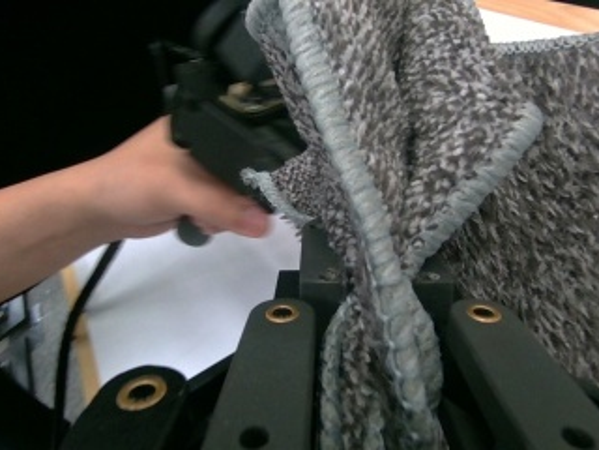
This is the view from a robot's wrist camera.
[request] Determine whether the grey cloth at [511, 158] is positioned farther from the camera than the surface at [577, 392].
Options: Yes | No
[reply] Yes
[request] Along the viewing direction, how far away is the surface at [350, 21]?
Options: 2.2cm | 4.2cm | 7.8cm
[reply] 7.8cm
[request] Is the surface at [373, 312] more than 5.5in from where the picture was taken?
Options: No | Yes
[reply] No
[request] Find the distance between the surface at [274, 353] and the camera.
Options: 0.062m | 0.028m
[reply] 0.062m
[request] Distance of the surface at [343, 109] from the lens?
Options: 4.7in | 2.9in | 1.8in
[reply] 2.9in
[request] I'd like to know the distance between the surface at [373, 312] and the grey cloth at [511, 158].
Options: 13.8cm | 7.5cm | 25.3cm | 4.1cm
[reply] 4.1cm
